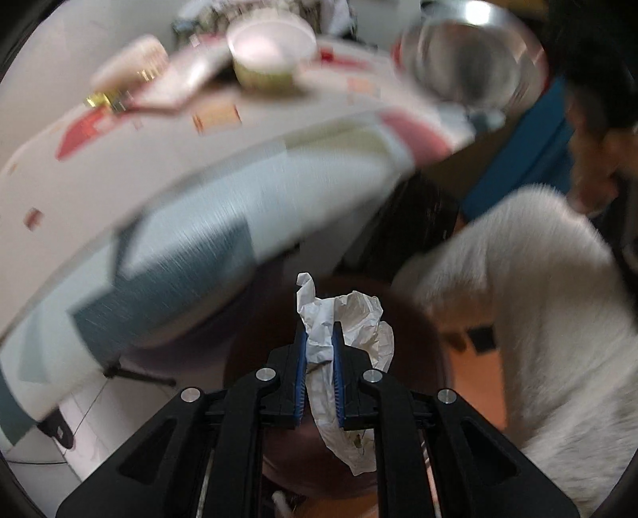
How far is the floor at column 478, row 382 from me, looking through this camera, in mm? From the lens, the floor at column 478, row 382 is about 574 millimeters away.
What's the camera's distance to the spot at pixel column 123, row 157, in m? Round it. Relative to the camera, the spot at pixel column 123, row 157 sits at a depth of 0.14 meters.
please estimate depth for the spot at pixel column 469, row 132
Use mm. In camera coordinates, the spot at pixel column 469, row 132 has a depth of 250 millimeters.
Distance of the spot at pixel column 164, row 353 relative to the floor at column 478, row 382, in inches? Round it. A string stretched from the floor at column 478, row 382 to the spot at pixel column 164, row 353 would measure 33 inches.
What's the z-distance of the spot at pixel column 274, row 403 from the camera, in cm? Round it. Relative to the camera, the spot at pixel column 274, row 403 sits at a depth of 7 centimeters.
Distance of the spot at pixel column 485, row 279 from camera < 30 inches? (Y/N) Y.
